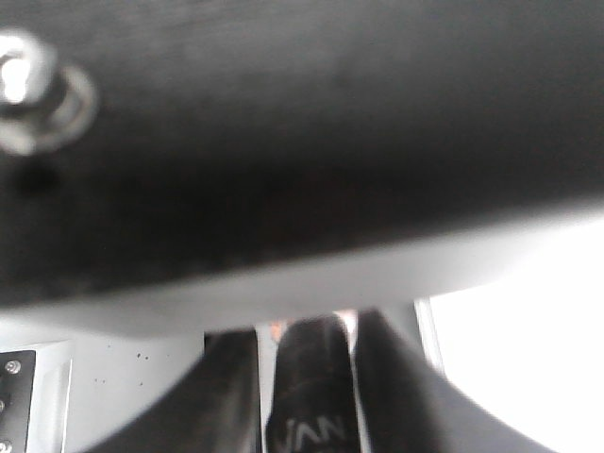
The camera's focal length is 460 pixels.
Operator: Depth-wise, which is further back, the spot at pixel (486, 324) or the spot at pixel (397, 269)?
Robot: The spot at pixel (486, 324)
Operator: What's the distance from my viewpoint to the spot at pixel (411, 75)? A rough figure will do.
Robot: 6 cm
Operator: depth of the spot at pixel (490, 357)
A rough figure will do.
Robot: 37 cm
